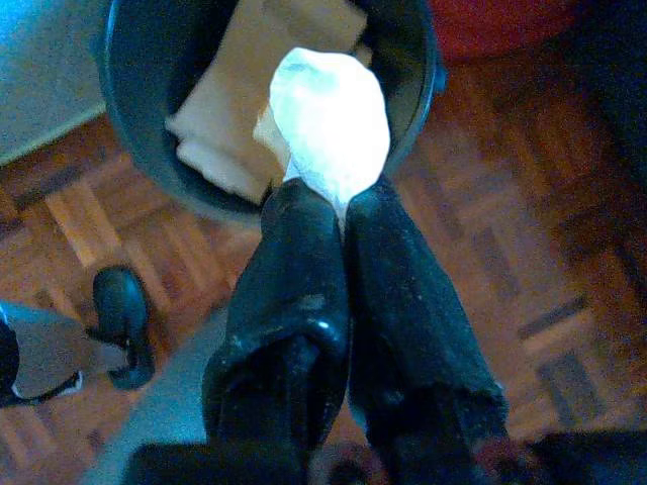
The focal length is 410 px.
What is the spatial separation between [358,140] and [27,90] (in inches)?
22.47

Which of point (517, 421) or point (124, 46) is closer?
point (124, 46)

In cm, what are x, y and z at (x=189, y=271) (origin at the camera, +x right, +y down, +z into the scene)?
(-21.0, 5.3, 65.7)

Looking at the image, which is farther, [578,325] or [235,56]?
[578,325]

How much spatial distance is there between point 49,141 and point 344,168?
2.373ft

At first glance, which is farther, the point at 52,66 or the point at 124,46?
the point at 52,66

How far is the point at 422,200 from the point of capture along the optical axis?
2.104 feet

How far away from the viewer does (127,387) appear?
645 mm

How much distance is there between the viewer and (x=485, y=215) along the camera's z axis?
2.105 ft

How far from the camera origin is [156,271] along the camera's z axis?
2.166 ft

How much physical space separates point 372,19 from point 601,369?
25.53 inches

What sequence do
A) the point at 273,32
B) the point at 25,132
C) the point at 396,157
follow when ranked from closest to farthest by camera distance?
1. the point at 396,157
2. the point at 273,32
3. the point at 25,132

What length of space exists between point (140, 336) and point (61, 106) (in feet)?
1.157

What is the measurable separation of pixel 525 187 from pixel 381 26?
1.185ft

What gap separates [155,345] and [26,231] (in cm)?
27.5

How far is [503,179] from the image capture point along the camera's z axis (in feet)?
2.075

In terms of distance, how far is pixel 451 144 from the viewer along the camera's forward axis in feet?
2.059

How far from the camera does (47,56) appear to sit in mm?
457

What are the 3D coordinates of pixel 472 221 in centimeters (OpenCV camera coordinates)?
(23.7, -2.5, 64.4)

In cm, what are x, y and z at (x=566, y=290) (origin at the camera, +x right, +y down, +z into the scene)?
(39.3, 8.4, 65.6)

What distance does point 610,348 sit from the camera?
2.185 ft

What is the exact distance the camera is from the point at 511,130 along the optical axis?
622 millimetres

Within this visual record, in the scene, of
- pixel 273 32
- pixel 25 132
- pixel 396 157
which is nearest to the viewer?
pixel 396 157
